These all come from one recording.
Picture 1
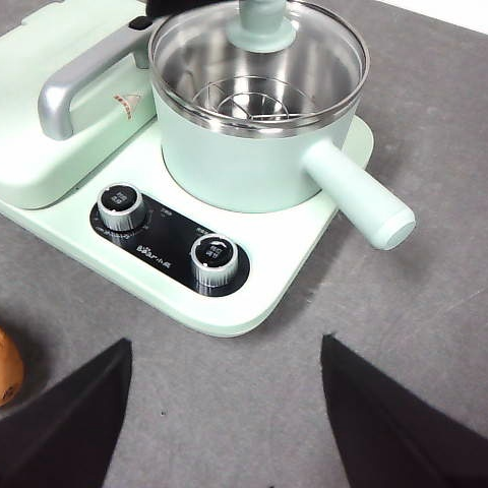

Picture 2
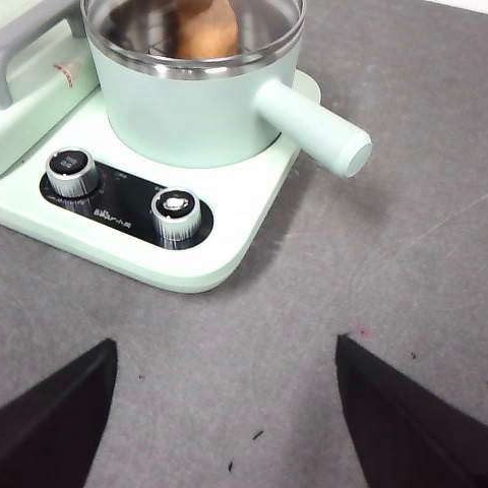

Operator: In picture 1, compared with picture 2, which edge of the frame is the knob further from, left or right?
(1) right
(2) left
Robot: (2) left
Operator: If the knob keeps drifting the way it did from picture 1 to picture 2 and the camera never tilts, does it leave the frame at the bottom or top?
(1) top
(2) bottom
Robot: (1) top
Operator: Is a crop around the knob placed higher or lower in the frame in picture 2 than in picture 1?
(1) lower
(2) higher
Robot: (2) higher
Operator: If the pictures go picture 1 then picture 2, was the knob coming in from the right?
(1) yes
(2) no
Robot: (1) yes
